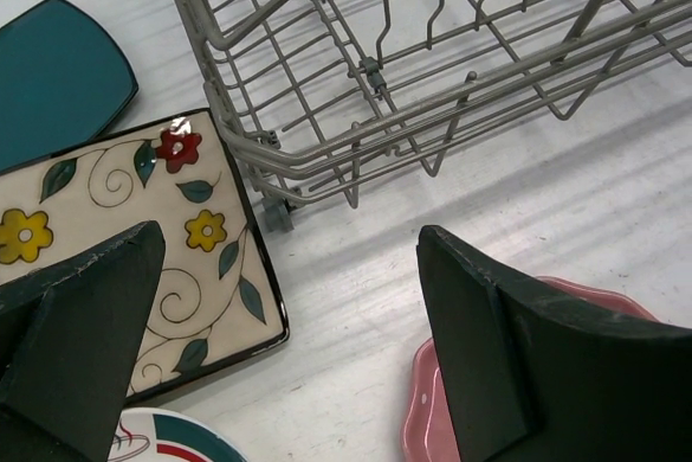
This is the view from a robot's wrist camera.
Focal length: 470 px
To grasp the teal square plate near 34,89, the jaws have to slide left.
To grasp the dish rack near 408,36, the jaws have to slide right.
To grasp the floral square plate near 178,204, the jaws have to slide left.
To grasp the pink dotted plate near 438,421, the jaws have to slide right.
Along the tool axis, the teal square plate near 34,89 sits beyond the tool tip by twenty-six centimetres.
The axial distance from the jaws to the dish rack near 408,36 is twenty-nine centimetres.
